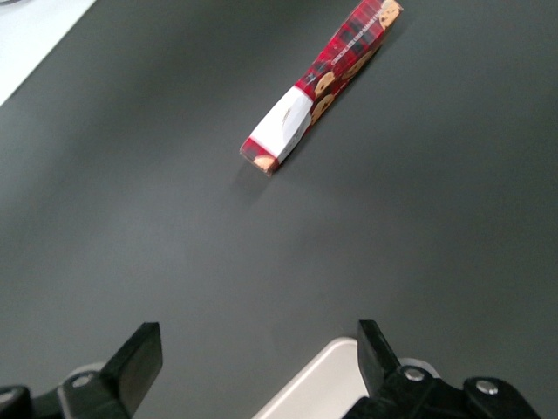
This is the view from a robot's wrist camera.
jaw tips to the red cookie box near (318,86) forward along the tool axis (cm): 25.9
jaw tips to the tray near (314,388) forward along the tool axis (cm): 31.3
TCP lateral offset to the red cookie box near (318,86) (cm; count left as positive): -5.7
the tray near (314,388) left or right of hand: right
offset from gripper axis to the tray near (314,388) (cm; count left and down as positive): -6.4, 27.1
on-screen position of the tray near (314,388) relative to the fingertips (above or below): below
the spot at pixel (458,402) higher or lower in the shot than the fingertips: lower
